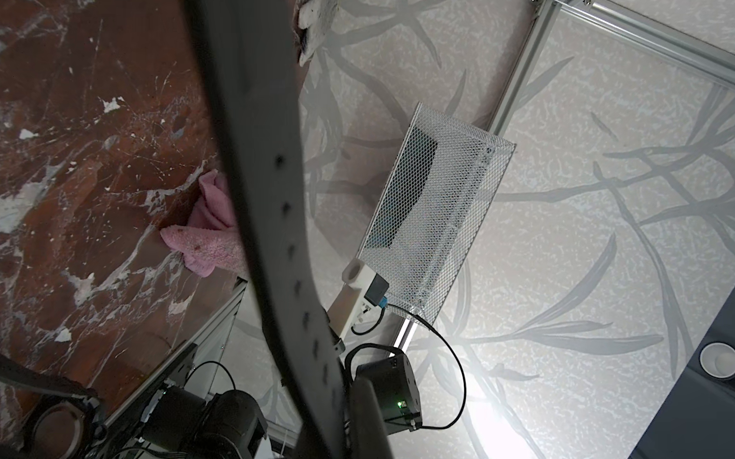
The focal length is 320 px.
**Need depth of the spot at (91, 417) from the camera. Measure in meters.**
0.223

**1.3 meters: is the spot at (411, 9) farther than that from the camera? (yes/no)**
no

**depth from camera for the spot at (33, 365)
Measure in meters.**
0.204

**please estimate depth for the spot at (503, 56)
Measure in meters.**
0.635

